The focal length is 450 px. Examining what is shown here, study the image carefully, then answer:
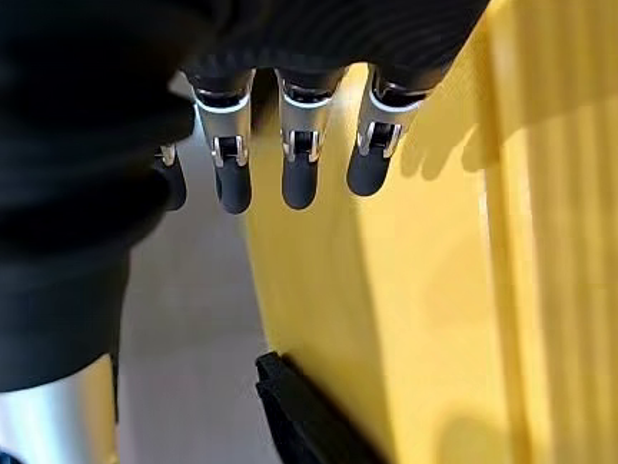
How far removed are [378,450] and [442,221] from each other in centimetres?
21.4

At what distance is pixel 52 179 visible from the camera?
0.049 metres

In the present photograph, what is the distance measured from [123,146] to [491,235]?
16.1cm

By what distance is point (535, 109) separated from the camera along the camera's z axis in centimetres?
17.1

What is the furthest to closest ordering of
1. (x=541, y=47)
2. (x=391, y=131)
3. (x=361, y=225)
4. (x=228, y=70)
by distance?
(x=361, y=225) → (x=541, y=47) → (x=391, y=131) → (x=228, y=70)

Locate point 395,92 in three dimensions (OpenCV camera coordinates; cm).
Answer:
(2.3, -3.7, 12.7)

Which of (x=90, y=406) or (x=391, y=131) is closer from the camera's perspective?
(x=90, y=406)

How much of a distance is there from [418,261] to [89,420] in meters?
0.193

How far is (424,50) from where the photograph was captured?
99mm

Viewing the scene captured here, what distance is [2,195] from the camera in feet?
0.155

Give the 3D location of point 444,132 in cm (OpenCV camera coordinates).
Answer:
(5.7, -4.2, 20.3)

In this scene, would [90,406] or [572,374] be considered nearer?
[90,406]

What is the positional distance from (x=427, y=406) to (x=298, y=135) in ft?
0.584

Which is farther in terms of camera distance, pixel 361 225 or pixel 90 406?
pixel 361 225

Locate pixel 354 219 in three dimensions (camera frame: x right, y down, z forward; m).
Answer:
(0.030, -0.008, 0.309)

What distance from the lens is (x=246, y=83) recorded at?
0.454ft

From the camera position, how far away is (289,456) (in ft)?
1.569

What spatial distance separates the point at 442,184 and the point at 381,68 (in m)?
0.102

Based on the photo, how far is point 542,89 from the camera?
17.2cm

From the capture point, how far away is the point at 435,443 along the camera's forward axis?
25.2cm

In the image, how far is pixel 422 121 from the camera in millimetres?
216

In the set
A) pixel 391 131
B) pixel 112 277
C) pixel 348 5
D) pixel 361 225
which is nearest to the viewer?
pixel 112 277

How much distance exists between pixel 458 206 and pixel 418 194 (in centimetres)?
3.1
